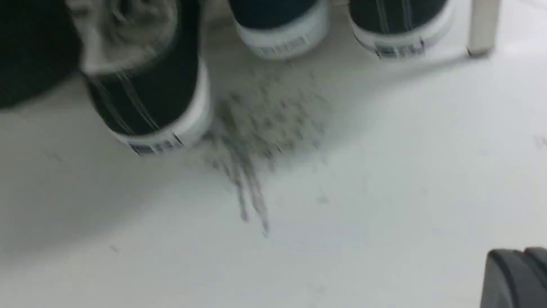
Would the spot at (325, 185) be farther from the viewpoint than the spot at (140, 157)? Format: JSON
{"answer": false}
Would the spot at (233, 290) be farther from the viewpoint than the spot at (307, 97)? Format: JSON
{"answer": false}
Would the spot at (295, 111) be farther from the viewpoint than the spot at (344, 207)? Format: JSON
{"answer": true}
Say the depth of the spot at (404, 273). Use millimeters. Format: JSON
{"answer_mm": 326}
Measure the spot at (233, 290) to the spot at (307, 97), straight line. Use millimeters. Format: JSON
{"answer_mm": 173}
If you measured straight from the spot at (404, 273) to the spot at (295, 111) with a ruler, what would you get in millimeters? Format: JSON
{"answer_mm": 167}
